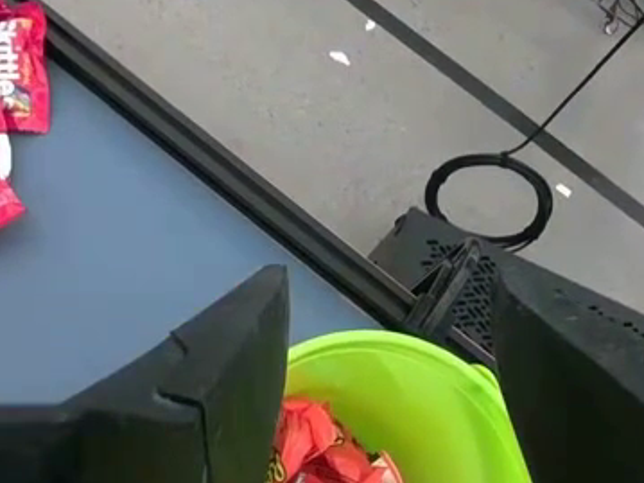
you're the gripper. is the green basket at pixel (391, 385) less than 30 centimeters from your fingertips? Yes.
